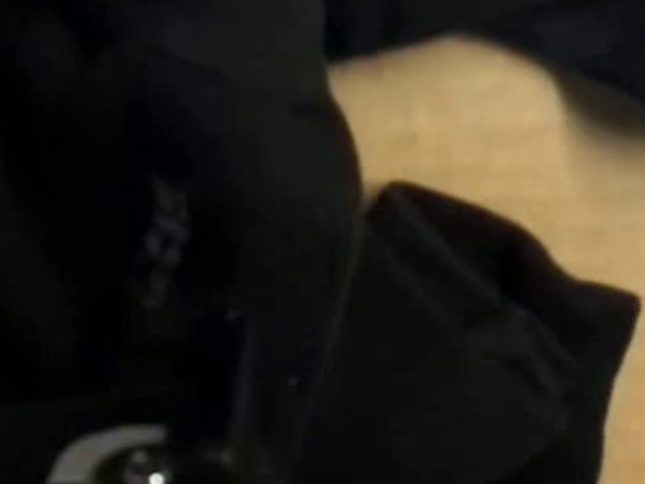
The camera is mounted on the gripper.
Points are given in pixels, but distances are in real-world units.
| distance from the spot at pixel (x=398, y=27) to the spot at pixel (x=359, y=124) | 1.9 cm |
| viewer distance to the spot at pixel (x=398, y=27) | 19.5 cm |
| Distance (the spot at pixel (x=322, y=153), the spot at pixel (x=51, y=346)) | 5.2 cm |
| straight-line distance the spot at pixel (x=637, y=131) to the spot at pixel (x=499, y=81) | 2.6 cm |
